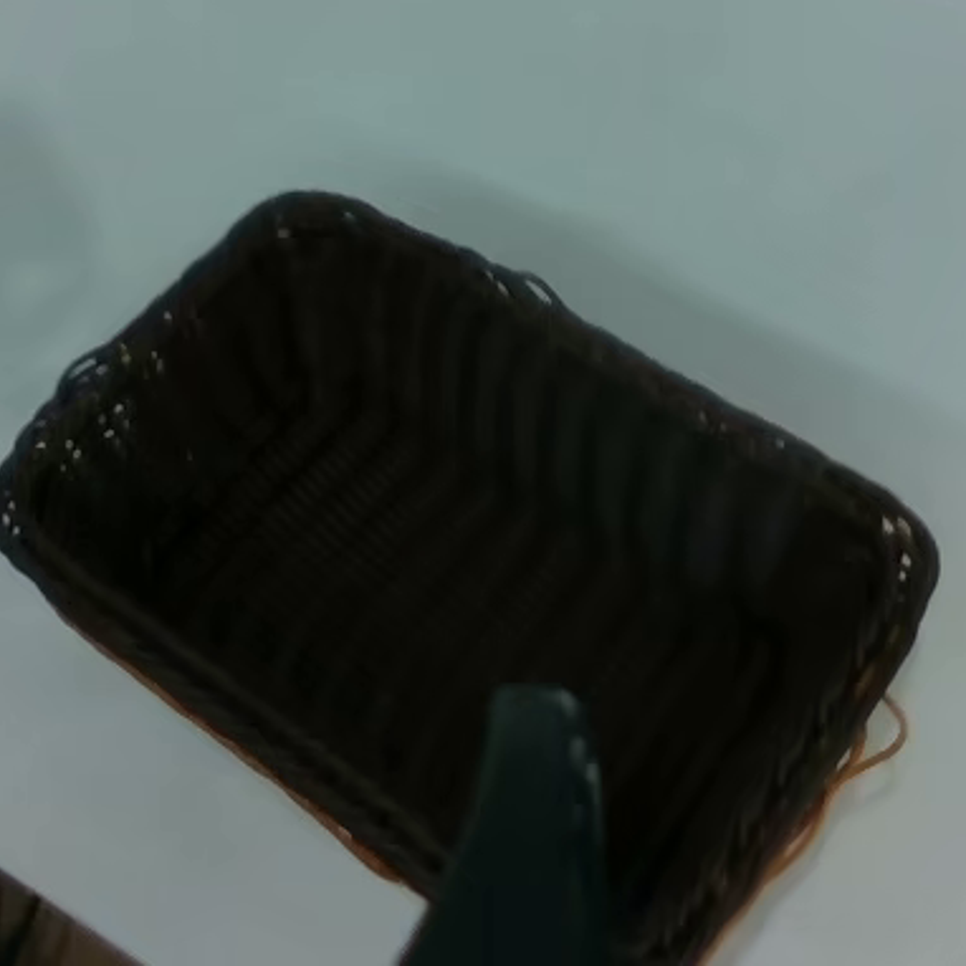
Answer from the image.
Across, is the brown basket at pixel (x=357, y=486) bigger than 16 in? Nope.
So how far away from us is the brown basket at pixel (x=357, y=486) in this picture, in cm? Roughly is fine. 69 cm.
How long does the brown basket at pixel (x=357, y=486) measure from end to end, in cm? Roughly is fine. 32 cm.
